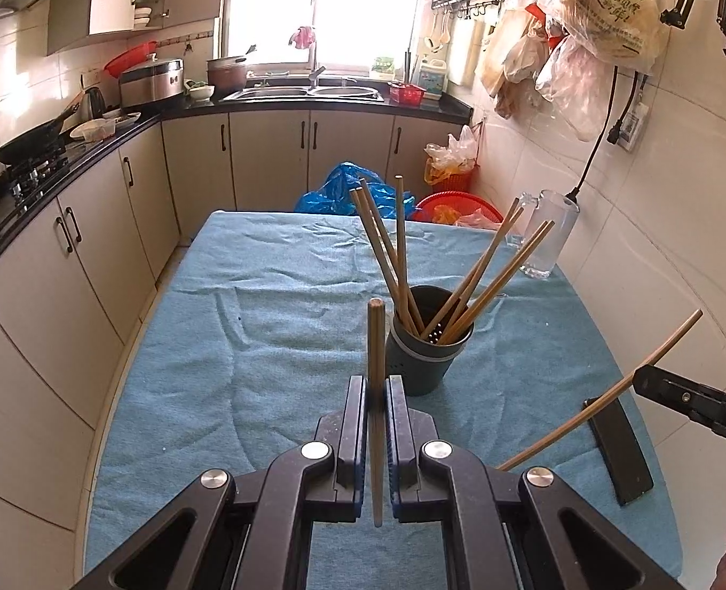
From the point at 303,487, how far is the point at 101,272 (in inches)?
49.82

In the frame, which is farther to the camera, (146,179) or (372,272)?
(146,179)

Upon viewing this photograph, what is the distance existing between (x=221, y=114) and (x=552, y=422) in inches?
61.37

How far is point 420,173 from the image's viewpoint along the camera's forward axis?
147.3 centimetres

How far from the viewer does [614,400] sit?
0.353 m

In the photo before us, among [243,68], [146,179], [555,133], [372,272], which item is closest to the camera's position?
[372,272]

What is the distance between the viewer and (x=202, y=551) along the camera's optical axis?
44 millimetres

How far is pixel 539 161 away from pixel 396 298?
2.687 feet

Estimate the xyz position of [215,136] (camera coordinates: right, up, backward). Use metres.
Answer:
(-0.677, 0.721, -1.269)

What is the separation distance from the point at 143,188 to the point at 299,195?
29.66 inches

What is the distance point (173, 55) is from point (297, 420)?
82.39 inches

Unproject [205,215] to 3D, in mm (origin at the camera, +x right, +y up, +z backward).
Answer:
(-831, 418, -1551)

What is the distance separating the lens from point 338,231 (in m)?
0.583

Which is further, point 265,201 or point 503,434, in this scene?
point 265,201

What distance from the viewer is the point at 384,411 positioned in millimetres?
118

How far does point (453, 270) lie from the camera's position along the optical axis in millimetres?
537

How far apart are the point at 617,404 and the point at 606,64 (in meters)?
0.699

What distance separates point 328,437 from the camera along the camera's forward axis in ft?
0.290

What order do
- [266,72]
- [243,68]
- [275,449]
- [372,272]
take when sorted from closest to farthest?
[275,449], [372,272], [243,68], [266,72]

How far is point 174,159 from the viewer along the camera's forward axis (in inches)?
51.62

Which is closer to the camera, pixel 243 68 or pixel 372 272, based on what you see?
pixel 372 272

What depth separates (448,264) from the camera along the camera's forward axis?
1.803 feet

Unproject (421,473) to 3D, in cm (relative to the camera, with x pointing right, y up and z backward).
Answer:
(1.5, -4.6, -7.5)
